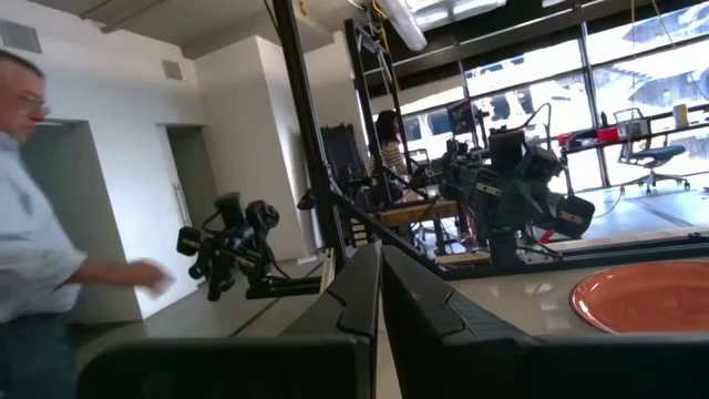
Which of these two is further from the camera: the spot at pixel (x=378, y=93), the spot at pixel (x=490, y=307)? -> the spot at pixel (x=378, y=93)
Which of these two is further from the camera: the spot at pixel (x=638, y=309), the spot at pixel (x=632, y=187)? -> the spot at pixel (x=632, y=187)
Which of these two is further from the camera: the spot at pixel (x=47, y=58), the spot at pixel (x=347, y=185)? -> the spot at pixel (x=47, y=58)
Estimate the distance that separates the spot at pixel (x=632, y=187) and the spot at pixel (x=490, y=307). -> approx. 14.9 feet
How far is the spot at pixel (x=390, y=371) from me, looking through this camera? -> approx. 1.6 feet
